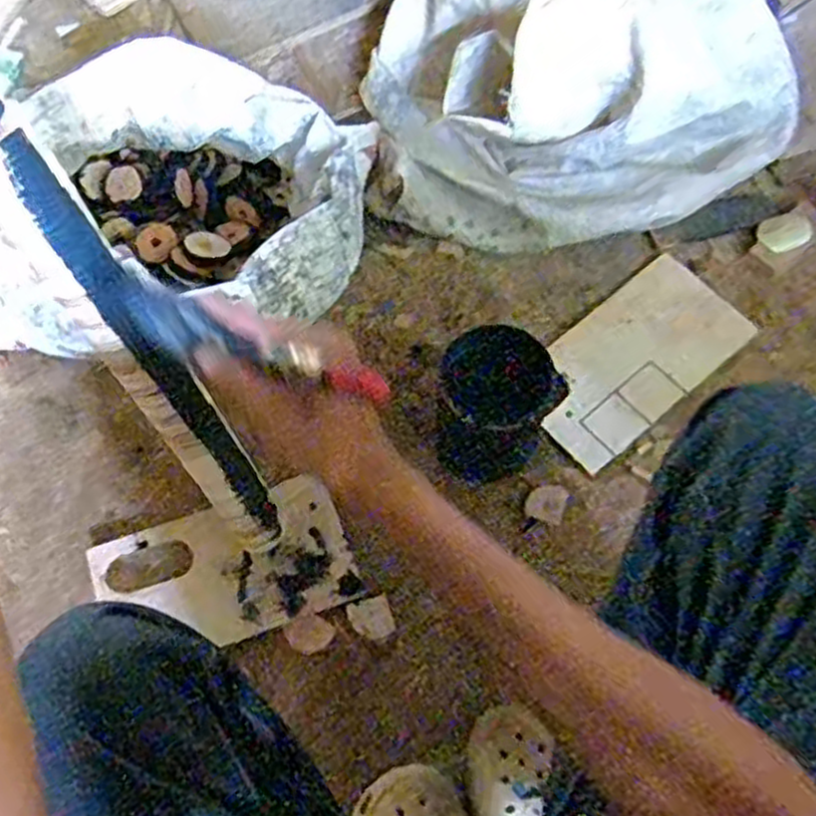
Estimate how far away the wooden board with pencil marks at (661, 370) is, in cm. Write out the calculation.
Endpoints: (547, 435), (713, 289)
Real span ~ 23.8 cm
Apparent span = sqrt((713 - 547)**2 + (435 - 289)**2) = 221 px
Focal length ~ 770 px
Distance = focal length * real span / apparent span = 770 * 23.8 / 221 = 82.9 cm
